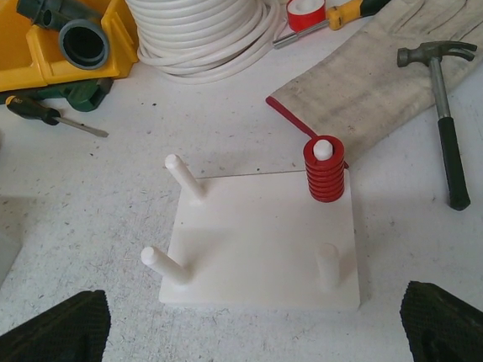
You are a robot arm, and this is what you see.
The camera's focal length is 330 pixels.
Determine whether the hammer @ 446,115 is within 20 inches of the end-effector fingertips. Yes.
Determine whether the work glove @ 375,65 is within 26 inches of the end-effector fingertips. Yes.
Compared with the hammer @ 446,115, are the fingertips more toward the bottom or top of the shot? Bottom.
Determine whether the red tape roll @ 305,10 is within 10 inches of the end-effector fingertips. No.
